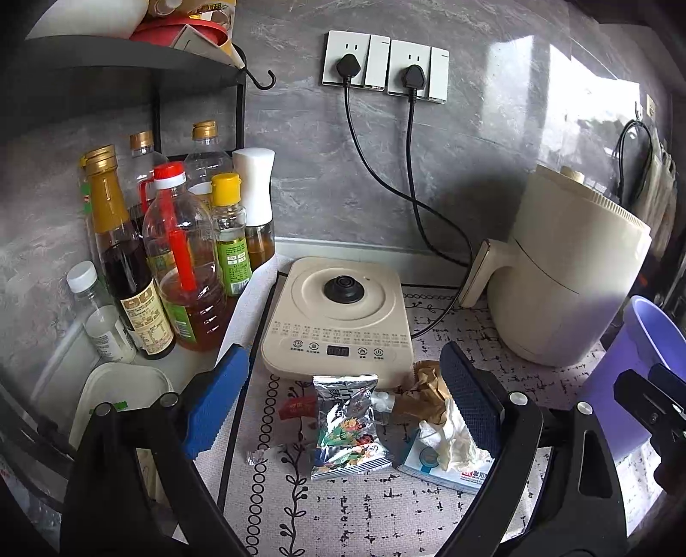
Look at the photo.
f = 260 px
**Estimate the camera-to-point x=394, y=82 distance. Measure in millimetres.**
290 millimetres

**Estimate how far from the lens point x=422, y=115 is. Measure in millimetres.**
323 millimetres

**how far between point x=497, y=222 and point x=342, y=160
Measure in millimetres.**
293 millimetres

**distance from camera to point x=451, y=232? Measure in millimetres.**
427 millimetres

